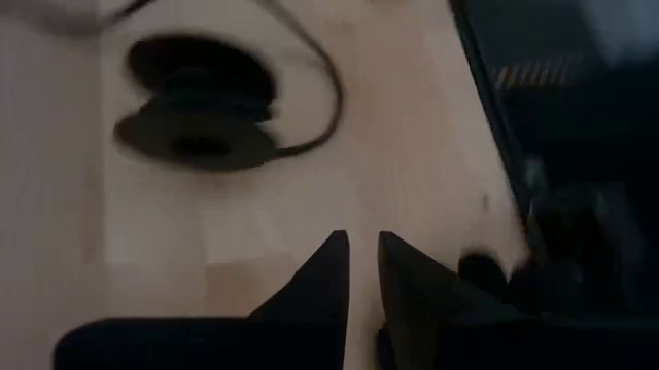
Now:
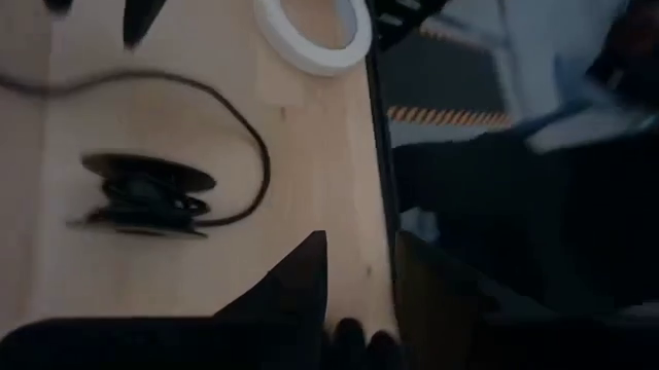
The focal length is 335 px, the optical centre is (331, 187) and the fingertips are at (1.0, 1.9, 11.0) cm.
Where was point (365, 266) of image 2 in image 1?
[481, 197]
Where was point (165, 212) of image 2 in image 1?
[217, 100]
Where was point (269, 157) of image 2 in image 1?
[340, 74]
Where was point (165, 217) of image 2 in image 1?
[218, 104]
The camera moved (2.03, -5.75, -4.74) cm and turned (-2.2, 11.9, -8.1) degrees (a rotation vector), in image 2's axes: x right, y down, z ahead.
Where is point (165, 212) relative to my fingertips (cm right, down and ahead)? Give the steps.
Match in image 1: (217, 100)
Lens distortion: small
Corrected for the turn = (217, 100) rotated by (2.2, -11.9, 8.1) degrees = (147, 55)
Disparity in y = 55 - 212 = -157 px
Pixels from centre = 55 - 187 = -132 px
Depth = (focal length * move down - pixels from centre * move ahead) / disparity = (335 * (-5.75) - (-132) * (-4.74)) / (-157) = (-1926.25 - 625.68) / (-157) = -2551.93 / (-157) = 16.3 cm
Right of the camera = (x - centre x) * depth / focal length = (165 - 331) * 16.3 / 335 = -8.1 cm
Down from the camera = (y - centre y) * depth / focal length = (212 - 187) * 16.3 / 335 = 1.2 cm
Offset = (right, down, depth) - fingertips = (-8.1, 1.2, 16.3) - (1.0, 1.9, 11.0) = (-9.1, -0.7, 5.3) cm
Would the fingertips close on that exact spot? no
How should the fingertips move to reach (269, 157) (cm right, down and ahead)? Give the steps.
Match in image 1: (340, 74)
Lens distortion: small
Corrected for the turn = (340, 74) rotated by (2.2, -11.9, 8.1) degrees = (287, 56)
Disparity in y = 56 - 157 = -101 px
Pixels from centre = 56 - 187 = -131 px
Depth = (focal length * move down - pixels from centre * move ahead) / disparity = (335 * (-5.75) - (-131) * (-4.74)) / (-101) = (-1926.25 - 620.94) / (-101) = -2547.19 / (-101) = 25.2 cm
Right of the camera = (x - centre x) * depth / focal length = (269 - 331) * 25.2 / 335 = -4.7 cm
Down from the camera = (y - centre y) * depth / focal length = (157 - 187) * 25.2 / 335 = -2.3 cm
Offset = (right, down, depth) - fingertips = (-4.7, -2.3, 25.2) - (1.0, 1.9, 11.0) = (-5.7, -4.2, 14.2) cm
Would the fingertips close on that exact spot? no
